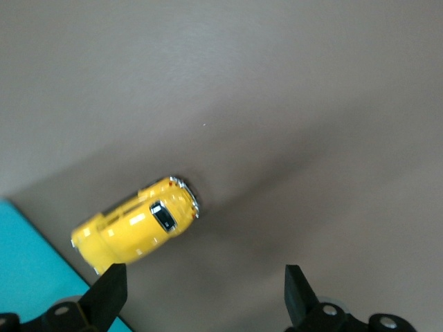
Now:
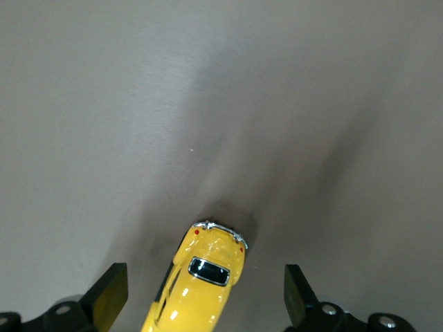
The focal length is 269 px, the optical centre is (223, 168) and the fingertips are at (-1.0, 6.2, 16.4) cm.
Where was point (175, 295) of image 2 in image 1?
[128, 218]
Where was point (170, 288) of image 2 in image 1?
[126, 211]
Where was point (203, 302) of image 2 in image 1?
[142, 237]
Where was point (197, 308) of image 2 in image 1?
[135, 238]
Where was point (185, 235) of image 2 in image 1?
[159, 180]
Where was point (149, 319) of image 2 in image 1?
[90, 224]
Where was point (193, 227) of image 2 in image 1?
[169, 179]
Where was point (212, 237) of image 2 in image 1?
[179, 194]
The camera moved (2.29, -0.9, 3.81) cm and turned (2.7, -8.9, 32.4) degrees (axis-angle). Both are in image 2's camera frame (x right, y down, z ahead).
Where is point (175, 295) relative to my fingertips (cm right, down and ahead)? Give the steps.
Match in image 1: (128, 218)
Lens distortion: small
With the camera's turn undone = (128, 218) rotated by (-2.7, 8.9, -32.4) degrees = (213, 260)
Disparity in x = 213 - 175 = 38 px
Pixels from centre = 213 - 223 = -10 px
Depth = (focal length * move right - pixels from centre * move ahead) / disparity = (269 * 2.29 - (-10) * 3.81) / 38 = (616.01 - (-38.1)) / 38 = 654.11 / 38 = 17.2 cm
Right of the camera = (x - centre x) * depth / focal length = (175 - 223) * 17.2 / 269 = -3.1 cm
Down from the camera = (y - centre y) * depth / focal length = (295 - 168) * 17.2 / 269 = 8.1 cm
From the fingertips = (right, down, depth) - fingertips = (-3.1, 8.1, 17.2) - (-1.0, 6.2, 16.4) = (-2.1, 1.9, 0.8) cm
Would closing now pinch that exact spot? no
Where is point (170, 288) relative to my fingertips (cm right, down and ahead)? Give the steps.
Match in image 1: (126, 211)
Lens distortion: small
With the camera's turn undone = (126, 211) rotated by (-2.7, 8.9, -32.4) degrees = (208, 255)
Disparity in x = 208 - 170 = 38 px
Pixels from centre = 208 - 223 = -15 px
Depth = (focal length * move right - pixels from centre * move ahead) / disparity = (269 * 2.29 - (-15) * 3.81) / 38 = (616.01 - (-57.15)) / 38 = 673.16 / 38 = 17.7 cm
Right of the camera = (x - centre x) * depth / focal length = (170 - 223) * 17.7 / 269 = -3.5 cm
Down from the camera = (y - centre y) * depth / focal length = (288 - 168) * 17.7 / 269 = 7.9 cm
From the fingertips = (right, down, depth) - fingertips = (-3.5, 7.9, 17.7) - (-1.0, 6.2, 16.4) = (-2.5, 1.7, 1.3) cm
Would closing now pinch that exact spot? maybe
